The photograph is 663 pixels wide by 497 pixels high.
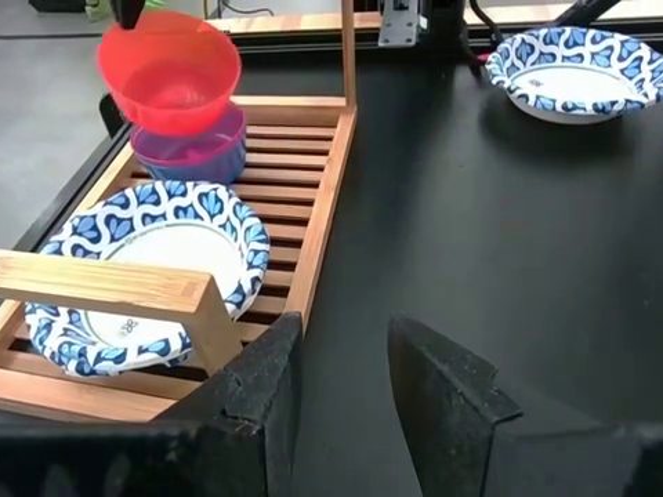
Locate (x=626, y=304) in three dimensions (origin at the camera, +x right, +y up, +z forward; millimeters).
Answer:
(220, -42, 345)

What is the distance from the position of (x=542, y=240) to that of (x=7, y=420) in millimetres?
441

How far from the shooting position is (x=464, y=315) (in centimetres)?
34.7

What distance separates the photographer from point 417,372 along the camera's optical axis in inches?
3.29

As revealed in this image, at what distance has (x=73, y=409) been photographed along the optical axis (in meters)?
0.279

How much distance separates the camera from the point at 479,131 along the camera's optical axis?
49.9cm

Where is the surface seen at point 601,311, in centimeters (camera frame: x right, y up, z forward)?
(20.1, -4.7, 34.3)

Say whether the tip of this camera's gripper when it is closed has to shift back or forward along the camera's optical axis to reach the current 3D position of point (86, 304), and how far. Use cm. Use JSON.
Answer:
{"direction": "forward", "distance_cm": 5.3}

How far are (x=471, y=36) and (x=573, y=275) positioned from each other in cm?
40.7

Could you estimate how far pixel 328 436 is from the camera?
0.292 m

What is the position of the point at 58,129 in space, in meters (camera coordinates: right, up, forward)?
(-1.455, 0.637, 2.287)

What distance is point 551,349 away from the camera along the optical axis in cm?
32.5

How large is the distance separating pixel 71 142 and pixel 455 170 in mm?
2312

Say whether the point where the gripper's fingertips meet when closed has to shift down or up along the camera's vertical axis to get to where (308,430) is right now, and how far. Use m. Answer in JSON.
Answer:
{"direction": "down", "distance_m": 0.101}

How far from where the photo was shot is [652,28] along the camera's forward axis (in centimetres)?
60.3

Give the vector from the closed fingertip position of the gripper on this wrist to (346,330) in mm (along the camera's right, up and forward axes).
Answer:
(7, -43, 234)

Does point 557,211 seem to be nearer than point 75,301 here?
No

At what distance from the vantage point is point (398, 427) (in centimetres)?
29.4

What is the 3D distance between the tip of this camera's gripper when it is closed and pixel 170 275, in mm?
85

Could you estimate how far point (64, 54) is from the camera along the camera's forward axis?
291.5 cm

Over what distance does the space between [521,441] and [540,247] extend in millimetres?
368

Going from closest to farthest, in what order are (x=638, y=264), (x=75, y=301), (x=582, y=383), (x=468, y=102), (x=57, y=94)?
(x=75, y=301) < (x=582, y=383) < (x=638, y=264) < (x=468, y=102) < (x=57, y=94)

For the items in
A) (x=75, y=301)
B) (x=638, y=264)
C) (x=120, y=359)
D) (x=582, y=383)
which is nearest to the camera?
(x=75, y=301)

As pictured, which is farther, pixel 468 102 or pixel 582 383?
pixel 468 102

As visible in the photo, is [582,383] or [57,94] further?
[57,94]

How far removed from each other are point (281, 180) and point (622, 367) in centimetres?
32.7

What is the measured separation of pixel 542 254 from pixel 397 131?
0.701 feet
